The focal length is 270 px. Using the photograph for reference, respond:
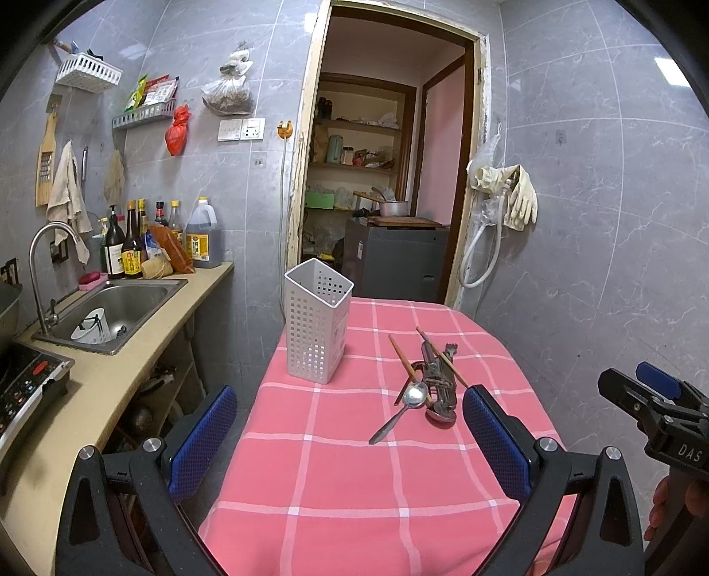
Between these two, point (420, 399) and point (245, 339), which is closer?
point (420, 399)

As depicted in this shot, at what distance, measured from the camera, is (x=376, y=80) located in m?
1.643

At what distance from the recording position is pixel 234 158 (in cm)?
79.8

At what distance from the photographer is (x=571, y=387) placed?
60.5cm

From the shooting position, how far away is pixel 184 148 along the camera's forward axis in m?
0.739

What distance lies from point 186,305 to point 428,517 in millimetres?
651

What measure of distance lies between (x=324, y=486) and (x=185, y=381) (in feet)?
3.330

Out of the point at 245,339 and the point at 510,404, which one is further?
the point at 245,339

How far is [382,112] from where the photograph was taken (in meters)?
1.887

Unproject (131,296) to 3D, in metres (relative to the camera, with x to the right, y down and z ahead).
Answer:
(-0.703, -0.040, 0.669)

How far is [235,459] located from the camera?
25.3cm

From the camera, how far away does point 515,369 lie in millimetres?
467

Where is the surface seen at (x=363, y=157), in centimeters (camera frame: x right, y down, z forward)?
(10.6, -126.8, 203.2)

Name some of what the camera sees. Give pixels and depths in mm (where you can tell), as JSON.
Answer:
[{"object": "sink", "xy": [115, 310], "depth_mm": 650}, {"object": "open doorway", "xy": [381, 186]}, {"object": "cooktop", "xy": [27, 386]}, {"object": "white perforated utensil holder", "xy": [317, 319], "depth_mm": 372}, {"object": "pink checked cloth", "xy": [355, 465], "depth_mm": 265}]

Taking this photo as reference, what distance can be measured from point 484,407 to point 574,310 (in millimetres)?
828

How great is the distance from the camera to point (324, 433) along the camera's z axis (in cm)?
31.3

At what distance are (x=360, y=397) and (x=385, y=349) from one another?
0.162 m

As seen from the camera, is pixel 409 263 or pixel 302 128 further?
pixel 409 263
